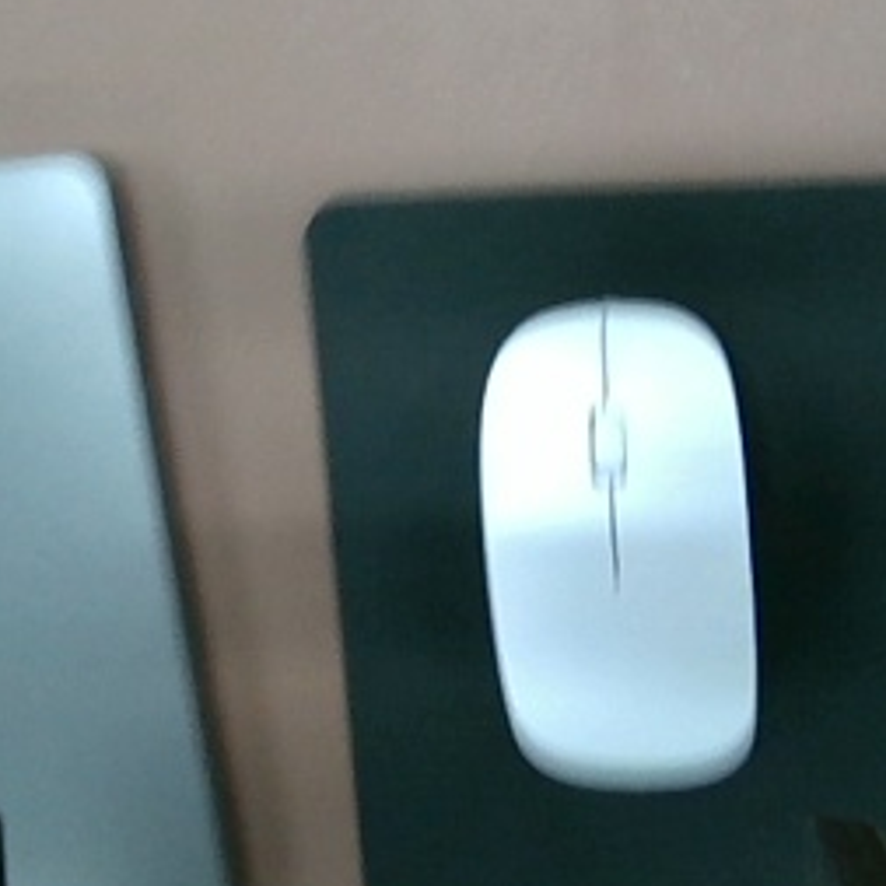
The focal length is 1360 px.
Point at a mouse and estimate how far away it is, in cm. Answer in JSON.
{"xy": [618, 576], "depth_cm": 29.1}
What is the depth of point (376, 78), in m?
0.294
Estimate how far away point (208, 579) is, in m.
0.330
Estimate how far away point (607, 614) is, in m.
0.293
